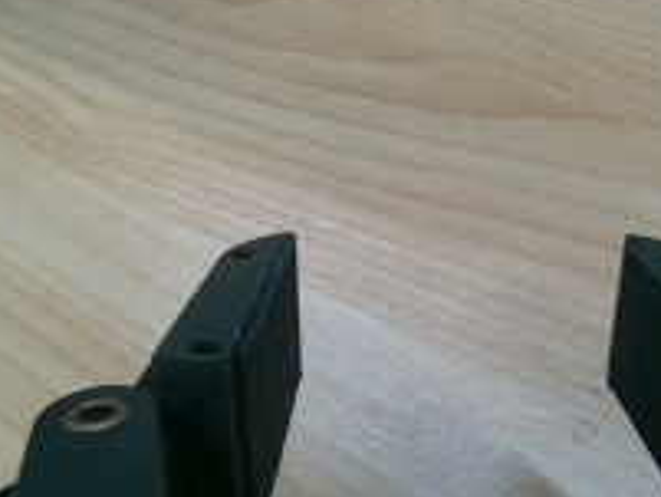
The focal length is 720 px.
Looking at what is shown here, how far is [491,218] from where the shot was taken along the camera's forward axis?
0.501 ft

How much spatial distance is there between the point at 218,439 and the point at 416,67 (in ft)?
0.45

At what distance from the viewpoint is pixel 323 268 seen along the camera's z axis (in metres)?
0.15

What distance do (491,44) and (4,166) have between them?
12.5 centimetres

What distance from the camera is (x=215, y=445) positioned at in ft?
0.24

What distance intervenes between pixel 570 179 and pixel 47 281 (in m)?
0.11

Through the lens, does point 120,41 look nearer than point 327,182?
No

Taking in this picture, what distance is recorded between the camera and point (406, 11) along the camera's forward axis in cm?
20.2

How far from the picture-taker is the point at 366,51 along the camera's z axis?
19.1 cm

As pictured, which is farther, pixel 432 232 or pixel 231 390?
pixel 432 232

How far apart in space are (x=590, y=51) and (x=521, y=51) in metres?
0.02

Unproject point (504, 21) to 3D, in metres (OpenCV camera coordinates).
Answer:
(0.049, -0.064, 0.199)

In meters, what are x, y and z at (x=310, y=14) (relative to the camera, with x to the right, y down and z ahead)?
(-0.005, -0.065, 0.202)

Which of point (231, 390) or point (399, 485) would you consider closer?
point (231, 390)

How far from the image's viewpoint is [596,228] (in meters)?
0.15

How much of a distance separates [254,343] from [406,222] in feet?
0.27

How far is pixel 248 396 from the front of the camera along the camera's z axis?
0.243 feet

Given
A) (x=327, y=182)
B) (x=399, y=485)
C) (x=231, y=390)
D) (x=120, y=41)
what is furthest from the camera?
(x=120, y=41)

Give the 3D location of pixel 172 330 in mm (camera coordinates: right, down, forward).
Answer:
(-17, 9, 78)

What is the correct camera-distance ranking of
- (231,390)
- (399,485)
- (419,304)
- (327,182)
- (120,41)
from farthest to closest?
(120,41) > (327,182) > (419,304) > (399,485) > (231,390)

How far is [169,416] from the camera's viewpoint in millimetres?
73

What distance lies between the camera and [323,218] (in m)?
0.15

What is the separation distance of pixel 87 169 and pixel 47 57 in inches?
1.76
